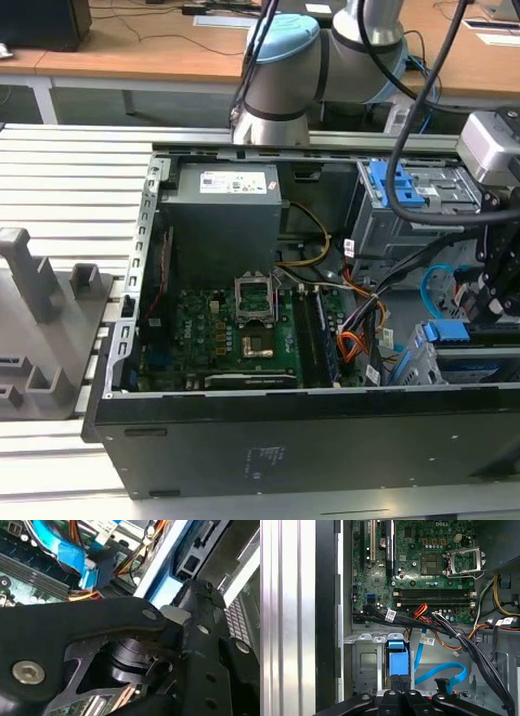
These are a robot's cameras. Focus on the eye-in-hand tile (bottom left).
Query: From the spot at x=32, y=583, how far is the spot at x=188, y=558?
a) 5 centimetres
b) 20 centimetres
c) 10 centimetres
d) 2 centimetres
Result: b
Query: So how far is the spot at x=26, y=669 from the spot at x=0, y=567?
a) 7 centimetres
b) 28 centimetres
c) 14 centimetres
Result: b
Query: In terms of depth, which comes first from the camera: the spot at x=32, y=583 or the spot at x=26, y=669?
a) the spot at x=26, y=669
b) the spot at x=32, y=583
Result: a
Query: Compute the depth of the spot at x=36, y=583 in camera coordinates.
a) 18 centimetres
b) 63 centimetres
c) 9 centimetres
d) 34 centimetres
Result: d
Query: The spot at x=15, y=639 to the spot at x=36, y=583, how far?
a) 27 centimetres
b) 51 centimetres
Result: a
